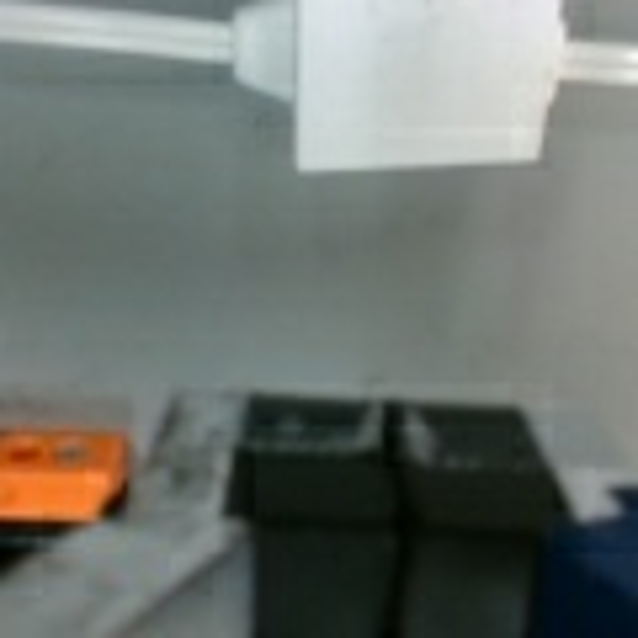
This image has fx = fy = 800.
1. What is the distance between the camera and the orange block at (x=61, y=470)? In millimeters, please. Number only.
183
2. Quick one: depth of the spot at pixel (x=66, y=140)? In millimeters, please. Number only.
163
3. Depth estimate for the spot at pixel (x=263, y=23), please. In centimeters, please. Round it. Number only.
14
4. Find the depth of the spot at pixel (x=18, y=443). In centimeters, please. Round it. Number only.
19
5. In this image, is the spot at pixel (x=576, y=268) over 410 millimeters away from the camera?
no
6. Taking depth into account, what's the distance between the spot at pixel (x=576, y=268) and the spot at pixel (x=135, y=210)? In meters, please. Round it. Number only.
0.10
